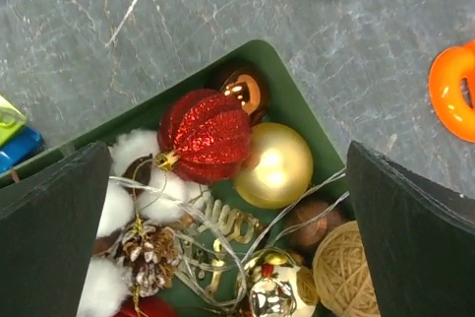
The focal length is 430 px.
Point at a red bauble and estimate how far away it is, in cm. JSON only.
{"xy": [205, 134], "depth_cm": 23.3}
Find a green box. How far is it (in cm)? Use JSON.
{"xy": [267, 62], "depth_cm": 28.8}
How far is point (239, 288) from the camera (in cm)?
26.8
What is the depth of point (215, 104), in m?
0.241
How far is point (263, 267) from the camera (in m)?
0.266
